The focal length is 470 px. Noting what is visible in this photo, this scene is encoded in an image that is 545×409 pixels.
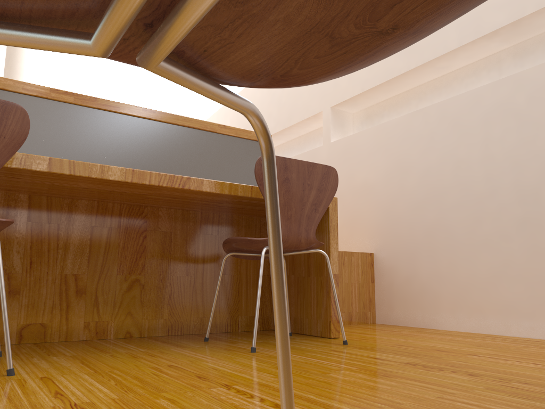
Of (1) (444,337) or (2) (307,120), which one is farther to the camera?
(2) (307,120)

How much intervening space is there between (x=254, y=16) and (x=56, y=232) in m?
1.83

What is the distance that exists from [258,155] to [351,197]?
2.80ft

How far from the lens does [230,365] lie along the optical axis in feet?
4.28

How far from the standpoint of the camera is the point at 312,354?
1.51 metres

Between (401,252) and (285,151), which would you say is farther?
(285,151)

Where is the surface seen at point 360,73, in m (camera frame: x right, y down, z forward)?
(0.58, -0.86, 3.12)

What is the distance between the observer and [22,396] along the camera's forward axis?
932mm

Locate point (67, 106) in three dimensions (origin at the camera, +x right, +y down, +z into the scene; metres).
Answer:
(-0.87, -0.41, 1.99)

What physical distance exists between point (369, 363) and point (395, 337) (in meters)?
0.73

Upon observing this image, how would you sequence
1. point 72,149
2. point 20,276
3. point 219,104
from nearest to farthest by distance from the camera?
point 20,276
point 72,149
point 219,104

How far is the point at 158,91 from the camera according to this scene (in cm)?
693

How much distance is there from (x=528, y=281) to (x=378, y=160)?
1136 millimetres

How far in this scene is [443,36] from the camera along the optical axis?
259 cm

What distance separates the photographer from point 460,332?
2.30 metres

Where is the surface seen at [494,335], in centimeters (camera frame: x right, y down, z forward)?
(102, 60, 216)

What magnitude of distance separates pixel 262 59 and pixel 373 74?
2.91 metres

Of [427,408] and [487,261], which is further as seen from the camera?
[487,261]

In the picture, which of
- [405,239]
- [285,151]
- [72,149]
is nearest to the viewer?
[72,149]

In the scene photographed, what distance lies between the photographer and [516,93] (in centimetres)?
221

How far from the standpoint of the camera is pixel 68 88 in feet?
23.8

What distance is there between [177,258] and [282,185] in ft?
2.25

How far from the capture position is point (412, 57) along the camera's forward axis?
2.76 metres
